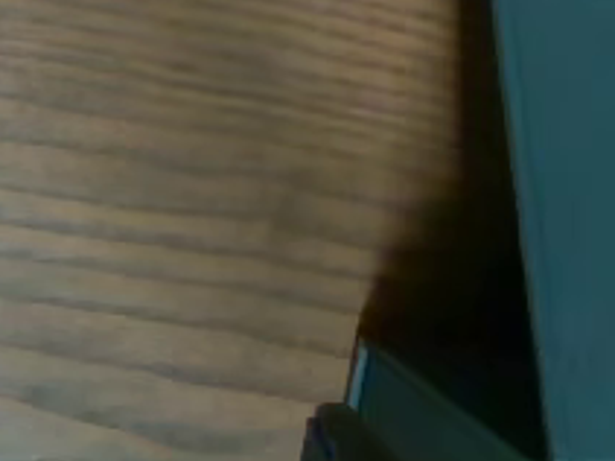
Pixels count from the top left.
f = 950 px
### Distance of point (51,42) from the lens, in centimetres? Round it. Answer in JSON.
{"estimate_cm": 22}

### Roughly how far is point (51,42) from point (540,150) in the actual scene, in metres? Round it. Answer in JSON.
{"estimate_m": 0.12}

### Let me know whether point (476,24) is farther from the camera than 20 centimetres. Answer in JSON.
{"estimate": true}

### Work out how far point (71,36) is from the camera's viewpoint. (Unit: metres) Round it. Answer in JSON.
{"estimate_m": 0.23}

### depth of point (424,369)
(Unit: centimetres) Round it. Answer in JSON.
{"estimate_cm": 27}

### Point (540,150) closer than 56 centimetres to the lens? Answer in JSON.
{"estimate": true}

